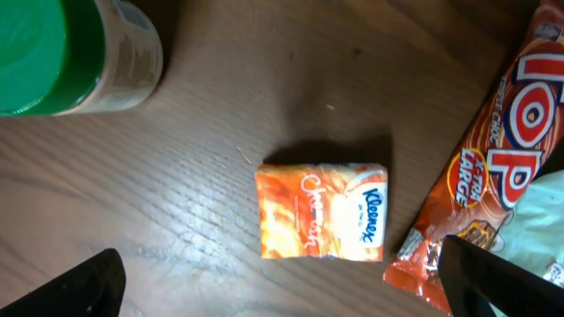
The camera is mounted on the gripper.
Seen from the camera, does reaching the red TOP candy bar from its right put the hand between the orange Kleenex tissue pack and the red TOP candy bar?
no
True or false: from the camera, it is false that the orange Kleenex tissue pack is right of the red TOP candy bar?
true
If the robot turns its camera a little to the left, does the pale packet at <551, 224> move toward the middle of the view?
no
